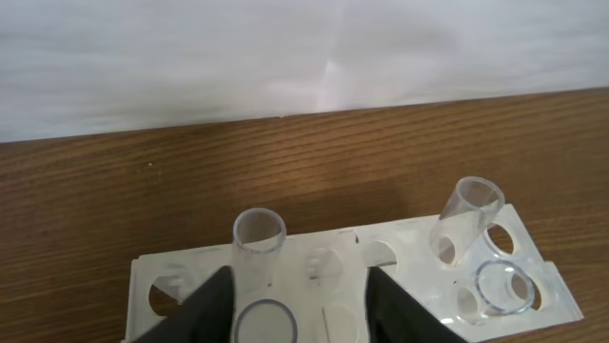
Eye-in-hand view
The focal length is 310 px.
[request] From the camera's viewpoint, is the rack at (409, 233) closer in than the spot at pixel (547, 69)? Return a boolean.
[reply] True
[request] From the camera's viewpoint, is the spot at pixel (212, 34) closer in than the spot at pixel (551, 257)? Return a boolean.
[reply] True
[request] From the camera's viewpoint, is the spot at pixel (138, 88) closer in than the spot at pixel (581, 171)? Return a boolean.
[reply] True
[request] From the camera's viewpoint, is the spot at pixel (184, 325) closer in than the spot at pixel (542, 177)? Return a boolean.
[reply] True
[request] Find the real distance, not the image one, between the spot at pixel (542, 177) and the rack at (409, 233). Reply in plain English.
[reply] The 3D distance between the spot at pixel (542, 177) and the rack at (409, 233) comes to 230 mm.
